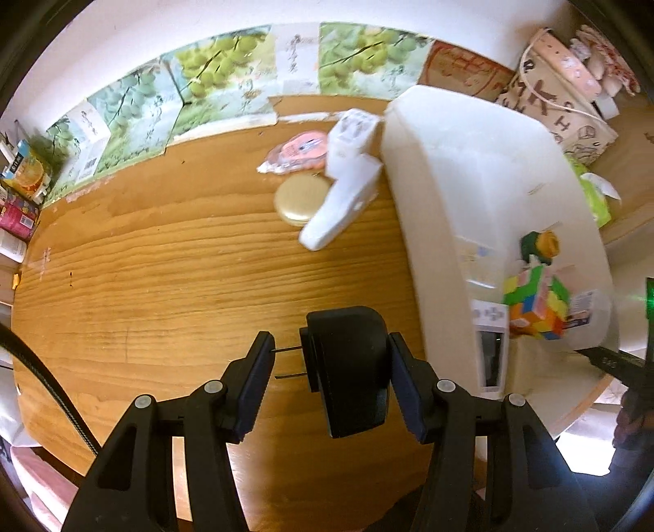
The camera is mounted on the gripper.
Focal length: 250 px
far object the point at 421,107 vs the black plug near 348,373 ... point at 421,107
far object the point at 417,94 vs the point at 508,128 ... point at 508,128
far object the point at 424,366 vs the point at 249,273 ... point at 249,273
far object the point at 381,355 vs the point at 309,482 ... point at 309,482
the point at 424,366 to the black plug near 348,373 dist (metres) ... 0.031
straight-line distance the point at 421,107 to the point at 381,355 (metres) ... 0.241
